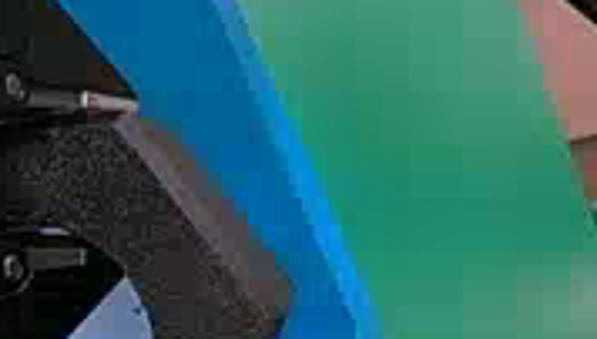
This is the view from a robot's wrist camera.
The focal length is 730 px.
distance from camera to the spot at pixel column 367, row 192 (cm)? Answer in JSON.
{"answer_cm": 61.4}

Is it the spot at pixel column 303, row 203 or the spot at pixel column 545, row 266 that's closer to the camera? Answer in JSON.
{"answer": "spot at pixel column 303, row 203"}

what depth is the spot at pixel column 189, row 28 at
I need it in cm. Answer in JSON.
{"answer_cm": 37.1}

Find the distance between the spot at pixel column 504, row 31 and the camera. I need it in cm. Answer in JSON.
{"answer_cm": 97.0}

